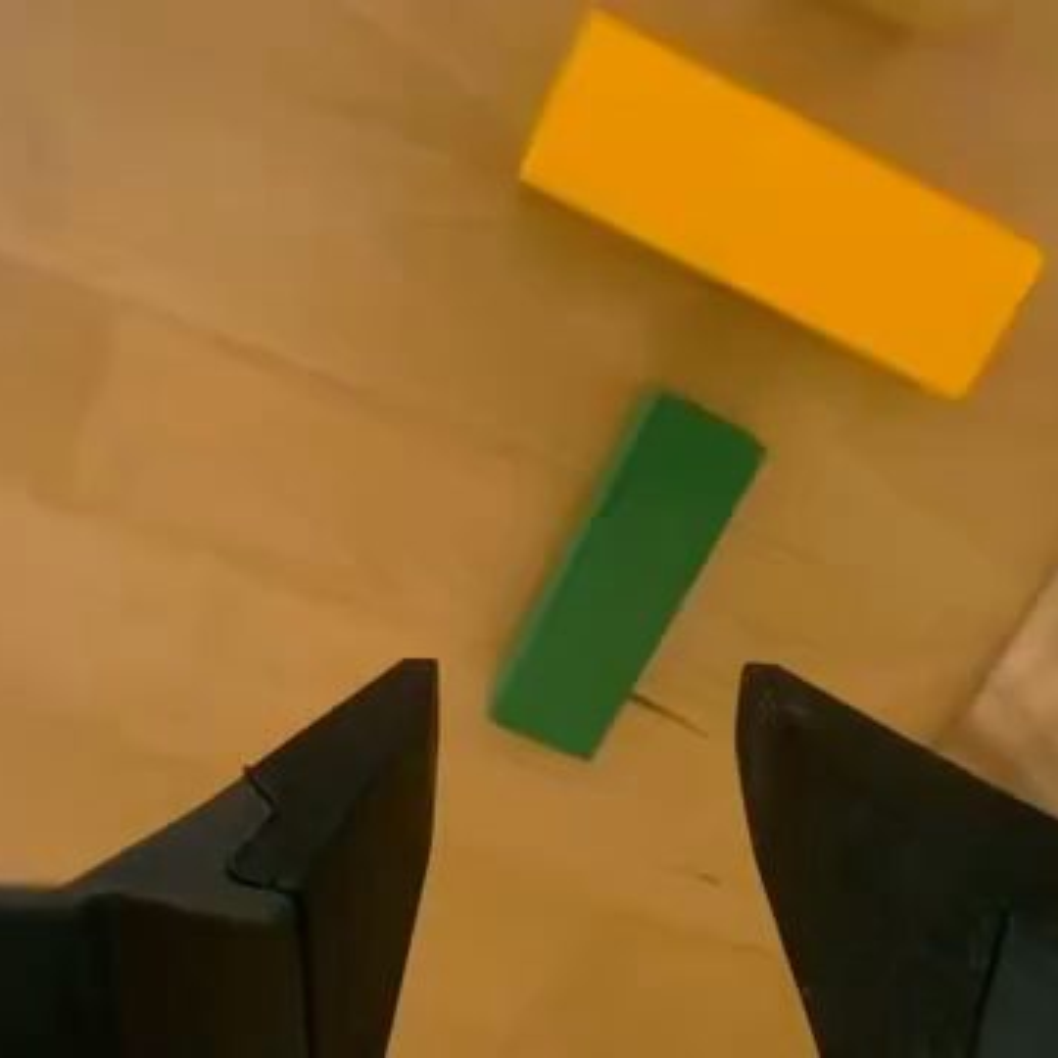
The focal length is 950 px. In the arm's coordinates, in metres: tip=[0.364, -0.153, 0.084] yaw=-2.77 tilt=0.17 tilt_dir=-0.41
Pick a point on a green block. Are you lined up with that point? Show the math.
Green block: pixel (627, 571)
Where the gripper would land: (608, 526)
Gap right in the image ≈ 0.004 m
Gap up in the image ≈ -0.010 m
Image right, in the arm's axes = (cos(yaw), sin(yaw)) = (cos(-2.77), sin(-2.77)) = (-0.932, -0.363)
Image up, in the arm's axes = (-sin(yaw), cos(yaw)) = (0.363, -0.932)
Move = gap right * image right + gap up * image up = 0.004 * (-0.932, -0.363) + (-0.010) * (0.363, -0.932) = (-0.007, 0.008) m
Goal = tip + move = (0.364, -0.153) + (-0.007, 0.008) = (0.357, -0.145) m
Distance to move = sqrt((-0.007)^2 + 0.008^2) = 0.011 m
Lined up (within 0.02 m)? 0.011 < 0.02, so yes
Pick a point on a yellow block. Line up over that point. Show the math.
Yellow block: pixel (783, 201)
Where the gripper would land: (608, 526)
Gap right in the image ≈ 0.032 m
Gap up in the image ≈ 0.065 m
Image right, in the arm's axes = (cos(yaw), sin(yaw)) = (cos(-2.77), sin(-2.77)) = (-0.932, -0.363)
Image up, in the arm's axes = (-sin(yaw), cos(yaw)) = (0.363, -0.932)
Move = gap right * image right + gap up * image up = 0.032 * (-0.932, -0.363) + 0.065 * (0.363, -0.932) = (-0.006, -0.072) m
Goal = tip + move = (0.364, -0.153) + (-0.006, -0.072) = (0.358, -0.225) m
Distance to move = sqrt((-0.006)^2 + (-0.072)^2) = 0.072 m
Lined up to begin with (within 0.02 m)? 0.072 >= 0.02, so no
